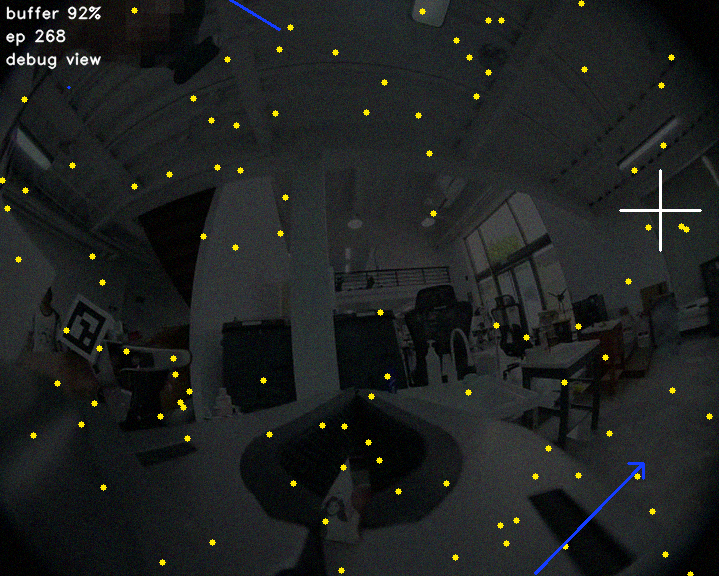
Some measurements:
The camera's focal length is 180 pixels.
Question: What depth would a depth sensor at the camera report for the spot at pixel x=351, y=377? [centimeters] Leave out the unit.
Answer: 114.6

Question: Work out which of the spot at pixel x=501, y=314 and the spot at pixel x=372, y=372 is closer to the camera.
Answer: spot at pixel x=372, y=372

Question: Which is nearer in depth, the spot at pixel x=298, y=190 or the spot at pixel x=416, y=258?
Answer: spot at pixel x=298, y=190

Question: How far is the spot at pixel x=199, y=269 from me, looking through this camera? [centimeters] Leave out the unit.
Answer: 115.6

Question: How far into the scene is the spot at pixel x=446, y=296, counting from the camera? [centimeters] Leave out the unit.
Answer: 131.5

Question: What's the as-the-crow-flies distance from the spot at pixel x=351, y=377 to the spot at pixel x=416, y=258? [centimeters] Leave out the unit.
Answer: 719.3

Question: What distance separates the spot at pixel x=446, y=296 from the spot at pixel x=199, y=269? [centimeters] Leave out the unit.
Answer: 192.5

